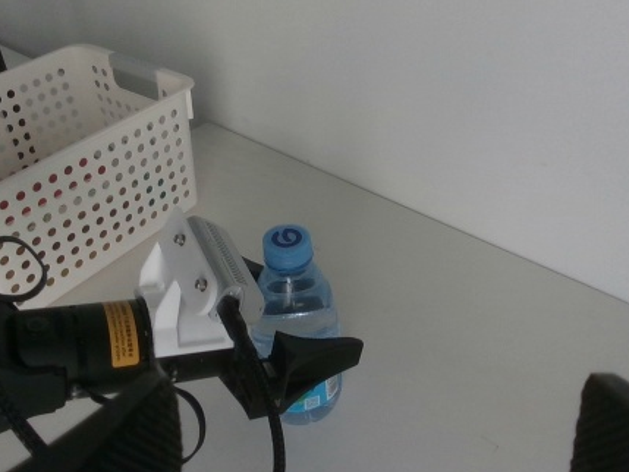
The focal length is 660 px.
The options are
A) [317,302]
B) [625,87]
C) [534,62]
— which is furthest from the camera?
[534,62]

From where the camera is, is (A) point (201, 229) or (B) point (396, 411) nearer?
(A) point (201, 229)

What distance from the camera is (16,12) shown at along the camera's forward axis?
43.34 inches

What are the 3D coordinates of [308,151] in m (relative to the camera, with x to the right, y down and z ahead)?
(-0.007, -0.102, 0.801)

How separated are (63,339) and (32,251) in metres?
0.220

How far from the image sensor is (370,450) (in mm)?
491

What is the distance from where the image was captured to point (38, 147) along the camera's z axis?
0.753 meters

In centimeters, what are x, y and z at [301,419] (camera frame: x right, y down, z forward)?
(-1.0, 14.0, 50.6)

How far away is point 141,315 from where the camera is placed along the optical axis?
0.395 metres

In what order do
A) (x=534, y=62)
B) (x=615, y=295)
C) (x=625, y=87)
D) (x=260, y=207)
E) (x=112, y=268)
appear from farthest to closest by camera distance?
(x=260, y=207)
(x=112, y=268)
(x=615, y=295)
(x=534, y=62)
(x=625, y=87)

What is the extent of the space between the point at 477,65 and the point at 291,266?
0.926ft

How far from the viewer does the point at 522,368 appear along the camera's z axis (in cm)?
54.4

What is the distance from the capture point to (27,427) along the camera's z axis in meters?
0.349

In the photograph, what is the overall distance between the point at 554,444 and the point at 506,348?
9.7 cm

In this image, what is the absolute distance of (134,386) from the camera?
0.359ft

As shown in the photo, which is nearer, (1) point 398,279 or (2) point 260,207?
(1) point 398,279

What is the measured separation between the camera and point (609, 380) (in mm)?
108

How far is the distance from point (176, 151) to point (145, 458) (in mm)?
608

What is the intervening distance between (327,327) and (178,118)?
1.026ft

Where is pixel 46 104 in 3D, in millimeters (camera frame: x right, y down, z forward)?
(-292, -143, 742)

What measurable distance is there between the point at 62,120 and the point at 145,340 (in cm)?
45.9

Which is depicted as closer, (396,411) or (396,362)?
(396,411)

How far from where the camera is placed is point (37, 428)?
524mm
